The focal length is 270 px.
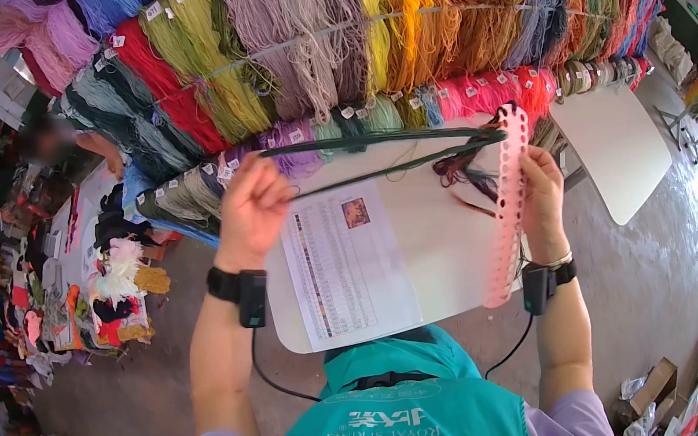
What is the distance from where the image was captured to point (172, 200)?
0.522m

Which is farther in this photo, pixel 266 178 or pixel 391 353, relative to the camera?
pixel 391 353

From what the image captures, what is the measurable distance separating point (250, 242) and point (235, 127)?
11.10 inches

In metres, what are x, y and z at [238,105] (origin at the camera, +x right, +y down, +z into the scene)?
(-0.195, -0.198, 0.420)

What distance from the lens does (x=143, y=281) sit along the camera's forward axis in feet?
3.199

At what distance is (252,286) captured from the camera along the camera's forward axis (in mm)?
277

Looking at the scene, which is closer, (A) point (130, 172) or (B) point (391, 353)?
(B) point (391, 353)

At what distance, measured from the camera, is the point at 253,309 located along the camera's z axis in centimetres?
28.2

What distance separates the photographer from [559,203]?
11.34 inches

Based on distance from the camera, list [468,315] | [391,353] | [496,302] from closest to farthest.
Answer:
[496,302] < [391,353] < [468,315]

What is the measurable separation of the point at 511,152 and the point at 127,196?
0.796 metres

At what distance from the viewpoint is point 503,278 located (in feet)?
1.150

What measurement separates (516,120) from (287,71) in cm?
36.3

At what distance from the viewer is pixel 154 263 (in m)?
1.709

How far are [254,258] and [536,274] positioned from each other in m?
0.358

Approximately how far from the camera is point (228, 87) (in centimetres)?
37.9

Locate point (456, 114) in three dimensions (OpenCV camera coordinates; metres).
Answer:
(0.233, -0.226, 0.527)

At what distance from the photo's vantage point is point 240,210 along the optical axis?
0.300m

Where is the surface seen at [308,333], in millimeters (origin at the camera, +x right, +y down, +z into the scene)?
(-76, 216, 471)

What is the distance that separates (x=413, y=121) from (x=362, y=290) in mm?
352

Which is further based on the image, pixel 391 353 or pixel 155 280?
pixel 155 280

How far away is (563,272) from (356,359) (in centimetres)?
36.8

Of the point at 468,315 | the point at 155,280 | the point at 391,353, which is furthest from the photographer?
the point at 468,315
